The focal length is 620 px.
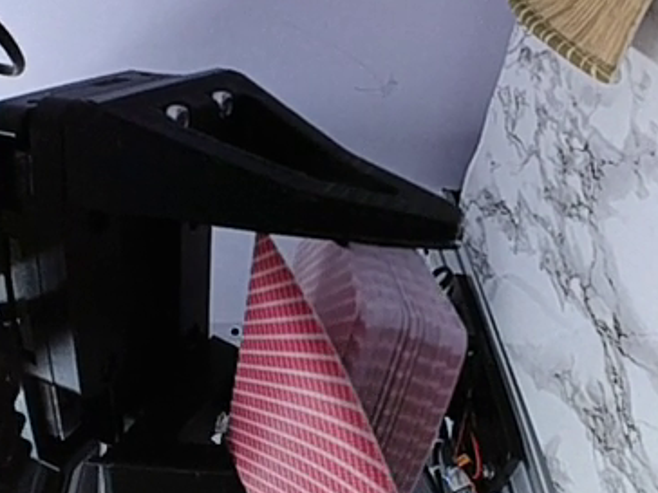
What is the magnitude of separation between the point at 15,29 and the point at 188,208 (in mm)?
518

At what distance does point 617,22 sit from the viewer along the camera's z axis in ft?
0.90

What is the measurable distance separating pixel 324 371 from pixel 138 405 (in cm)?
8.6

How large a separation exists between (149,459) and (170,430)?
13mm

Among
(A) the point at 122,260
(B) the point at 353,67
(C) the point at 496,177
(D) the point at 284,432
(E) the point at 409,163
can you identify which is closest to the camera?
(D) the point at 284,432

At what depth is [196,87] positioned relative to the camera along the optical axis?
14.1 centimetres

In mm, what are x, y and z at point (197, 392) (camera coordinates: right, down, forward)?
(-38, 42, 173)

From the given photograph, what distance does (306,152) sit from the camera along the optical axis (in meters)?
0.15

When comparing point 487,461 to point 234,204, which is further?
point 487,461

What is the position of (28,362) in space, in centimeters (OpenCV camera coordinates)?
(-7.3, 2.8, 13.8)

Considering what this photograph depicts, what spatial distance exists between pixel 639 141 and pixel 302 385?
0.858 feet

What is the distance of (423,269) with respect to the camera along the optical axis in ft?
0.38

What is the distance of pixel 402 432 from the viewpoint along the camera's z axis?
0.10 m

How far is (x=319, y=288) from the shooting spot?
12.4 cm

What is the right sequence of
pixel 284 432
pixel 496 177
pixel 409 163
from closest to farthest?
pixel 284 432
pixel 496 177
pixel 409 163

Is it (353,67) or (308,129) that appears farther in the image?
(353,67)

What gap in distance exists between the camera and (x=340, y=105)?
57.9 cm

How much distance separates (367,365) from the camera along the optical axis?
0.10m

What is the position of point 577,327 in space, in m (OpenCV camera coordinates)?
(0.142, 0.047, 0.336)

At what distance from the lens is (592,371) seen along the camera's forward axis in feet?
1.03

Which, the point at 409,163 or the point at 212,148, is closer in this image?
the point at 212,148

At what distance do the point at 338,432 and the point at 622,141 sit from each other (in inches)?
10.99

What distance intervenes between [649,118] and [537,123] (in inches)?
5.59
